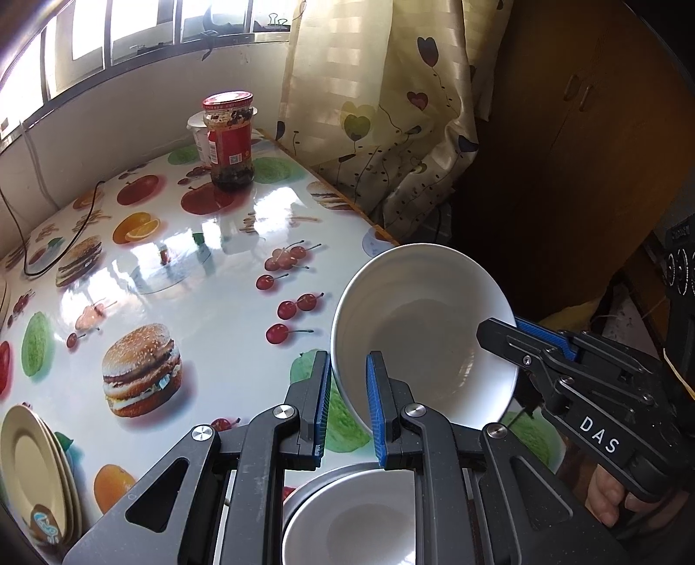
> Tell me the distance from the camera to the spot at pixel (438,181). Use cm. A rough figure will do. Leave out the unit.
47
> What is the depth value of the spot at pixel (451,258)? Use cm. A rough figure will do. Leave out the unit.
14
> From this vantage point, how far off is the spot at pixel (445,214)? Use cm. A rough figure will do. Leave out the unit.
71
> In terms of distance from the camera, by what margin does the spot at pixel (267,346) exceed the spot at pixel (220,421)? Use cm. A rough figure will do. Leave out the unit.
4
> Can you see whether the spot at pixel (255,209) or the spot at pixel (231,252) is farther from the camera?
spot at pixel (255,209)
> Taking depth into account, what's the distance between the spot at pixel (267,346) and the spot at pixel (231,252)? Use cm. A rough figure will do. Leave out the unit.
12
